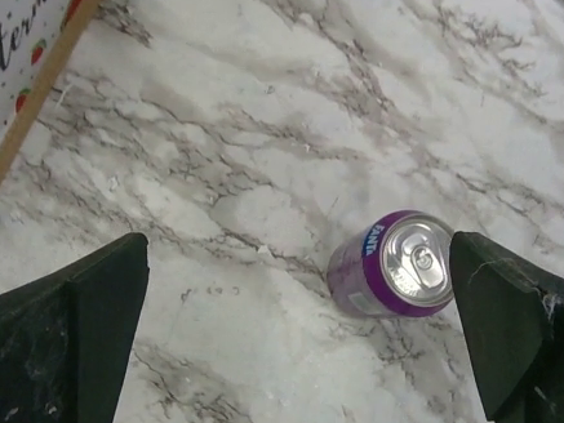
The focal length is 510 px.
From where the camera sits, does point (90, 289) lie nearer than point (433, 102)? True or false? true
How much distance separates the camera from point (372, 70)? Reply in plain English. Point (372, 70) sits about 44.3 cm away.
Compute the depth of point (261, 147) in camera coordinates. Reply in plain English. The camera is 41.3 cm from point (261, 147).
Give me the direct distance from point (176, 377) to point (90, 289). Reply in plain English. 27.5 cm or so.
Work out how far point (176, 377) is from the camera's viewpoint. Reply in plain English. The depth is 37.0 cm.
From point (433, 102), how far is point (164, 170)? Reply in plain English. They're about 24.1 cm apart.
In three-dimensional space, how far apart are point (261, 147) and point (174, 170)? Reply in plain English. 7.0 cm or so.
